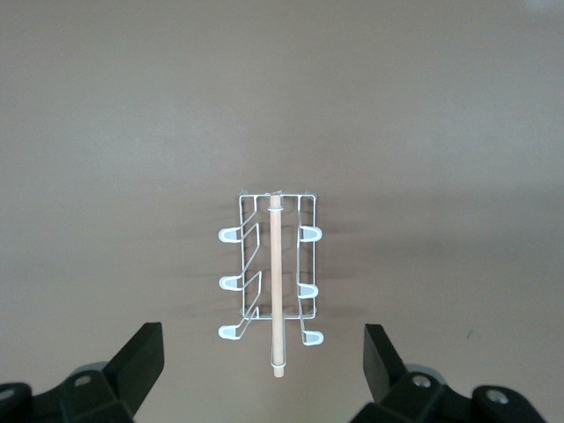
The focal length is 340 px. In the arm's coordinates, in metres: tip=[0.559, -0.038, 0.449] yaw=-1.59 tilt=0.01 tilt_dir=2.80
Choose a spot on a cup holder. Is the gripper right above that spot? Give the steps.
Cup holder: pixel (276, 291)
Spot straight below the gripper: (277, 242)
Gap right in the image ~ -0.004 m
Gap up in the image ~ -0.065 m
Image right, in the arm's axes = (cos(yaw), sin(yaw)) = (cos(-1.59), sin(-1.59)) = (-0.019, -1.000)
Image up, in the arm's axes = (-sin(yaw), cos(yaw)) = (1.000, -0.019)
Move = gap right * image right + gap up * image up = -0.004 * (-0.019, -1.000) + (-0.065) * (1.000, -0.019) = (-0.065, 0.005) m
Goal = tip + move = (0.559, -0.038) + (-0.065, 0.005) = (0.494, -0.033) m
Length of the move = sqrt((-0.065)**2 + 0.005**2) = 0.065 m
Lined up (within 0.02 m)? 0.065 >= 0.02, so no
